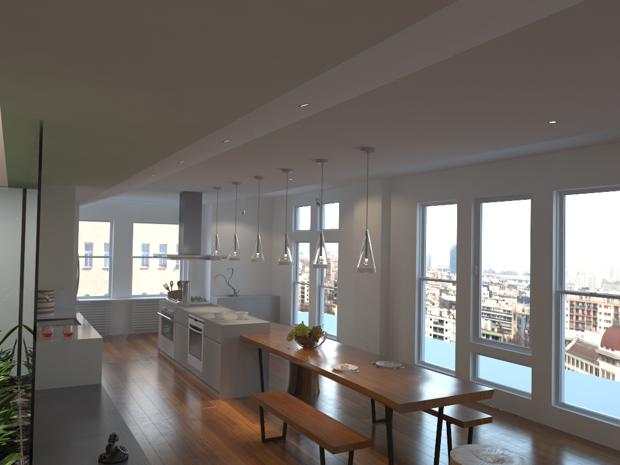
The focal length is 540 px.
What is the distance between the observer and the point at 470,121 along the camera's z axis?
3.32 m

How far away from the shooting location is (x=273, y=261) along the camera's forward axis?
11029 mm

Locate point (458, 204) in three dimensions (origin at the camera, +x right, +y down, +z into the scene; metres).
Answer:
(1.79, -0.34, 6.48)

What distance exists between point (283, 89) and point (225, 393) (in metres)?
4.86

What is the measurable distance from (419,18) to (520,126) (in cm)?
245

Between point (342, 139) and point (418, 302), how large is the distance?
12.3 ft

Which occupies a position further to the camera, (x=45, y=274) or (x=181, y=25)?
(x=45, y=274)

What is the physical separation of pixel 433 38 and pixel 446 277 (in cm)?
550

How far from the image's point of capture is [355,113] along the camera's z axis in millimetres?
3176

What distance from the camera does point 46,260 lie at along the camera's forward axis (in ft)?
16.3

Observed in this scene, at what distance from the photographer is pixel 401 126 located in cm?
349

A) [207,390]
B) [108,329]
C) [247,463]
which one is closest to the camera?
[247,463]

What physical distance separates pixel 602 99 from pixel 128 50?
2.41m

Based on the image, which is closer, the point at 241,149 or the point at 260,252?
the point at 241,149

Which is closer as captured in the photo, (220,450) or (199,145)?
(199,145)

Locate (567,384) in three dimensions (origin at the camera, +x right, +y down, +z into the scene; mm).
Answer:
(2508, 1482, 5227)

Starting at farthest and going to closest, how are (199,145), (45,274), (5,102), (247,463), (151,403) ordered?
(151,403)
(45,274)
(247,463)
(199,145)
(5,102)

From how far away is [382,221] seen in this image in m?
7.62

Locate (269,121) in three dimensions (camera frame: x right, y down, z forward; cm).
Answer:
(-21, -58, 282)

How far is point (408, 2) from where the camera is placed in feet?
3.81

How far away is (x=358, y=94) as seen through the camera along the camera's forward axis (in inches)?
107

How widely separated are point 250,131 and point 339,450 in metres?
2.20

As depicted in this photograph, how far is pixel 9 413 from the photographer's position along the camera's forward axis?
3.46 m
